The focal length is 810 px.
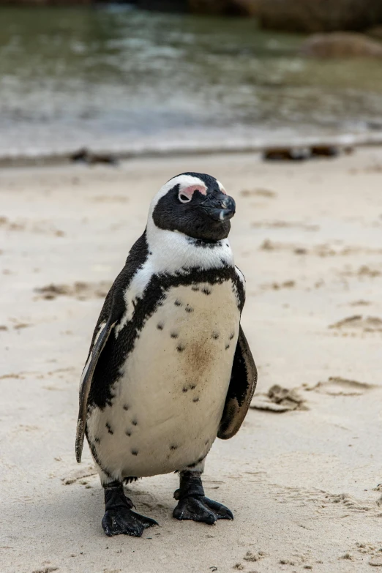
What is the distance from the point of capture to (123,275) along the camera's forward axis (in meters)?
2.51

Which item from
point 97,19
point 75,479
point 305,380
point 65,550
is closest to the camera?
point 65,550

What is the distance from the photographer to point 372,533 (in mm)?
2377

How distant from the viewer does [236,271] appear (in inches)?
96.3

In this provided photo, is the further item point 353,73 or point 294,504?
point 353,73

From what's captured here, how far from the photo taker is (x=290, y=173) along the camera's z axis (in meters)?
8.95

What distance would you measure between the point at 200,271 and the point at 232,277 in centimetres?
12

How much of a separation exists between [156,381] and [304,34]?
27.4 meters

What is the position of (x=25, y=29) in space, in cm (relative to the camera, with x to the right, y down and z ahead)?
(-547, -848, 2662)

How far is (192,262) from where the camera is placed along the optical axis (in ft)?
7.61

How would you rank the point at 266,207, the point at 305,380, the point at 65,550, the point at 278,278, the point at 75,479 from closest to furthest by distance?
1. the point at 65,550
2. the point at 75,479
3. the point at 305,380
4. the point at 278,278
5. the point at 266,207

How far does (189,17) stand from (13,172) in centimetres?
2733

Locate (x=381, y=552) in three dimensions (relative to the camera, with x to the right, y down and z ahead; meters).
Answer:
(0.54, 0.75, 2.27)

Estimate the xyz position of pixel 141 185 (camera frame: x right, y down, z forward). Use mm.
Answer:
(-506, -1033, 8258)

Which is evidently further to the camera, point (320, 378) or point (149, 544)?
point (320, 378)

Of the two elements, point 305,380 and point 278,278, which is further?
point 278,278

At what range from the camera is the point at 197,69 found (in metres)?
19.3

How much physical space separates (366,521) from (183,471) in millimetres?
621

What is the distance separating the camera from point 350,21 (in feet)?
89.4

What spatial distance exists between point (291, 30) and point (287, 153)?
20.2 metres

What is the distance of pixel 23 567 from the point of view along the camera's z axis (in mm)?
2232

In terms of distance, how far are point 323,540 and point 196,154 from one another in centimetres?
842

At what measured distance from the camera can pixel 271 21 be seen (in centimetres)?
2884
